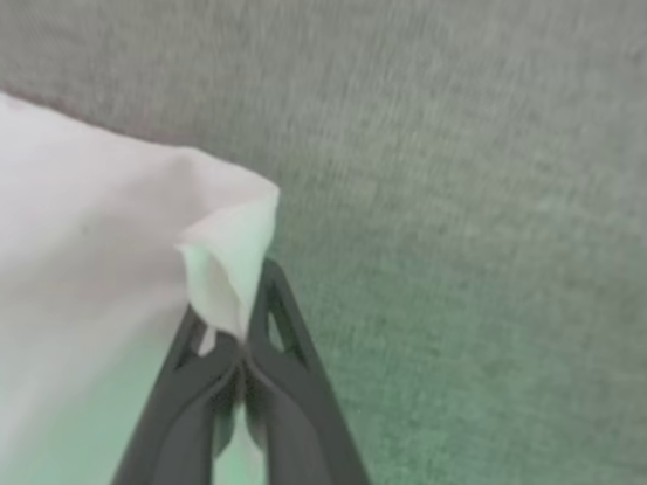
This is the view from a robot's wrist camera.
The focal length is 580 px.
please estimate depth for the spot at (389, 59)
[mm]
125mm.
Depth estimate for the spot at (619, 69), please. [mm]
134mm.
Tell me if the spot at (644, 241) is beyond 300mm from the camera.
No.
What is the distance between the camera and the spot at (176, 28) in mm?
117mm.
Which one is closer up, the spot at (509, 66) or the spot at (169, 159)?
The spot at (169, 159).
Camera-to-spot at (276, 66) range in mm?
120mm.
